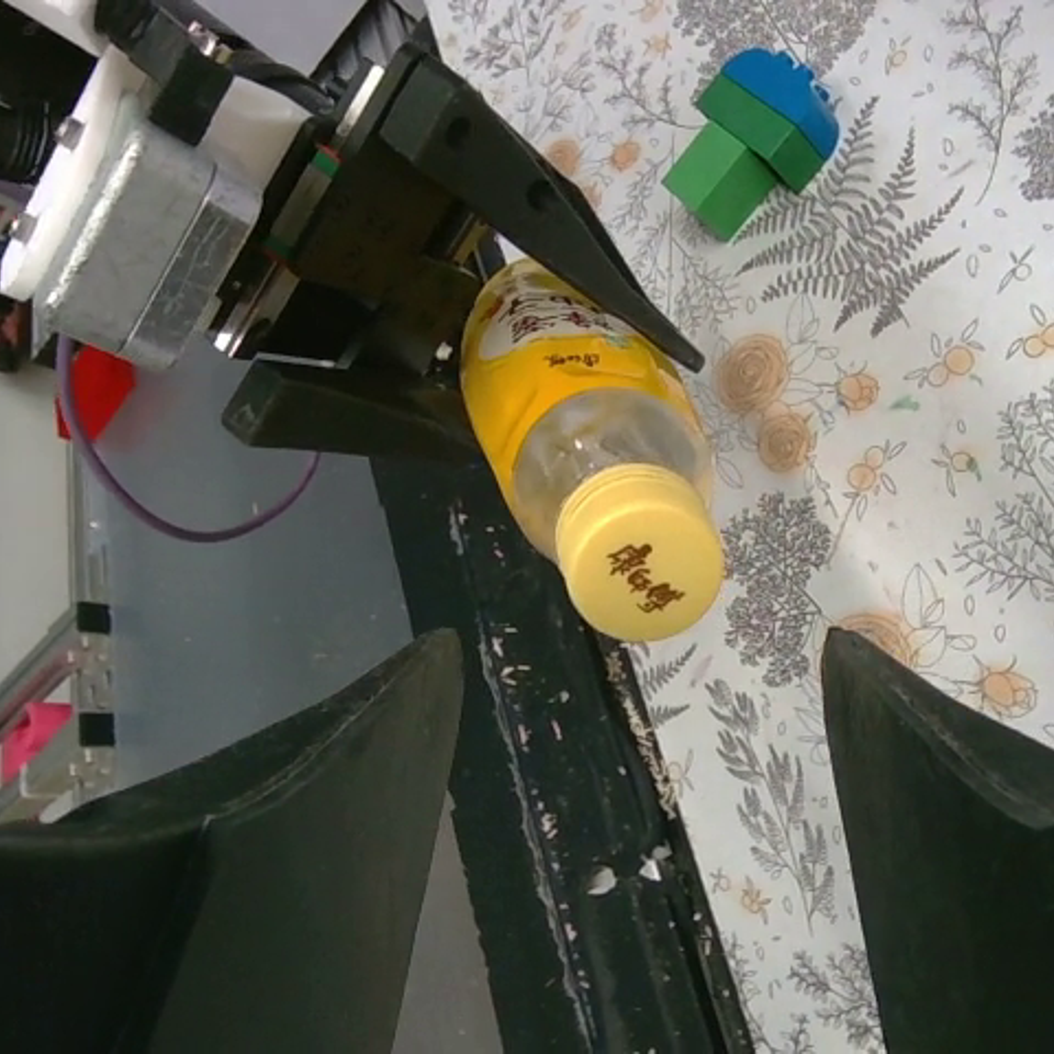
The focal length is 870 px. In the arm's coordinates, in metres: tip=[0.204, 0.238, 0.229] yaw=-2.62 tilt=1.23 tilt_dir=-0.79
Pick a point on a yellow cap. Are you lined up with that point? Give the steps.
Yellow cap: pixel (637, 536)
Going straight down, the gripper lands at: (990, 719)
Gap right in the image ≈ -0.002 m
Gap up in the image ≈ 0.019 m
Image right, in the arm's axes = (cos(yaw), sin(yaw)) = (cos(-2.62), sin(-2.62)) = (-0.867, -0.498)
Image up, in the arm's axes = (-sin(yaw), cos(yaw)) = (0.498, -0.867)
Move = gap right * image right + gap up * image up = -0.002 * (-0.867, -0.498) + 0.019 * (0.498, -0.867) = (0.011, -0.015) m
Goal = tip + move = (0.204, 0.238) + (0.011, -0.015) = (0.215, 0.223) m
Distance to move = sqrt(0.011^2 + (-0.015)^2) = 0.019 m
Lined up (within 0.02 m)? 0.019 < 0.02, so yes
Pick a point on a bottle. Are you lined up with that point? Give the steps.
Bottle: pixel (585, 418)
Going straight down, the gripper lands at: (990, 719)
Gap right in the image ≈ -0.025 m
Gap up in the image ≈ 0.053 m
Image right, in the arm's axes = (cos(yaw), sin(yaw)) = (cos(-2.62), sin(-2.62)) = (-0.867, -0.498)
Image up, in the arm's axes = (-sin(yaw), cos(yaw)) = (0.498, -0.867)
Move = gap right * image right + gap up * image up = -0.025 * (-0.867, -0.498) + 0.053 * (0.498, -0.867) = (0.048, -0.034) m
Goal = tip + move = (0.204, 0.238) + (0.048, -0.034) = (0.252, 0.204) m
Distance to move = sqrt(0.048^2 + (-0.034)^2) = 0.059 m
Lined up (within 0.02 m)? 0.059 >= 0.02, so no
